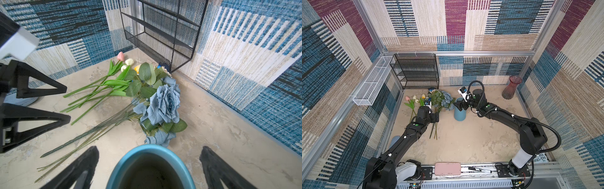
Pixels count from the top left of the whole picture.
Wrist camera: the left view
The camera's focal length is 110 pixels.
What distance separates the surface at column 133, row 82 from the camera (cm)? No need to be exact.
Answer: 27 cm
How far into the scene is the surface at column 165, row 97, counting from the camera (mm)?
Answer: 254 mm
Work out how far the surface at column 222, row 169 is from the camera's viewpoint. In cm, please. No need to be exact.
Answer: 7 cm
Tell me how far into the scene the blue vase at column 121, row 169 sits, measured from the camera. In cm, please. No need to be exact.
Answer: 9 cm
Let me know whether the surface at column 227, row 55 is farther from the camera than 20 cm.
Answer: Yes
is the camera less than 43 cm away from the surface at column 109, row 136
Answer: Yes
